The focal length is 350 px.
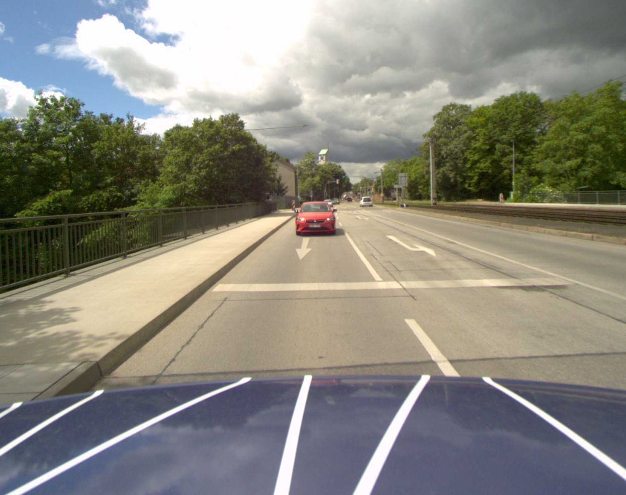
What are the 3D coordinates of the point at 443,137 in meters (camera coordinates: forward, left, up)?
(58.37, -22.70, 18.95)

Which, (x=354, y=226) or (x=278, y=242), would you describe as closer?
(x=278, y=242)

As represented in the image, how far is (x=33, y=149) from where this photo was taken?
28.9 metres

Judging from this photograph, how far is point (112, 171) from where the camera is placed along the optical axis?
105ft

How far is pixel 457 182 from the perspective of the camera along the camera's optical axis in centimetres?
6142

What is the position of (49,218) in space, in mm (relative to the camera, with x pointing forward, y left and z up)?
(29948, 22927, 2568)

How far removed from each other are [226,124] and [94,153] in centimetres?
1333

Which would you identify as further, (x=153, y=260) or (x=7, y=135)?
(x=7, y=135)

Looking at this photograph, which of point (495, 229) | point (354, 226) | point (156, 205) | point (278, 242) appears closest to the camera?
point (278, 242)

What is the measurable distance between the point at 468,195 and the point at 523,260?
5580cm

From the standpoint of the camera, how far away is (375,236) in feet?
50.1

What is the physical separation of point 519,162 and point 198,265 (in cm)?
5850

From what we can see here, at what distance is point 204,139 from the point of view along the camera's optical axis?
2914cm

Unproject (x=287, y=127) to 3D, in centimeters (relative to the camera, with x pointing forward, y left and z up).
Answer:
(4060, 312, 1457)

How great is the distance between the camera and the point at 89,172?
1218 inches

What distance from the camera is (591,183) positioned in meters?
38.1

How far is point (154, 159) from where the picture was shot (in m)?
35.2

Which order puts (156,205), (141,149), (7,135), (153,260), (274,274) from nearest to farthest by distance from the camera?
(274,274), (153,260), (156,205), (7,135), (141,149)

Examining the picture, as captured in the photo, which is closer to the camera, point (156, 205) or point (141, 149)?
point (156, 205)

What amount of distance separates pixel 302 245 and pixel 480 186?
53804 millimetres

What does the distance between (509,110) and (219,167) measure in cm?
4749

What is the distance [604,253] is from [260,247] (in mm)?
10077

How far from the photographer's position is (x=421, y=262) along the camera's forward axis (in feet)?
30.2
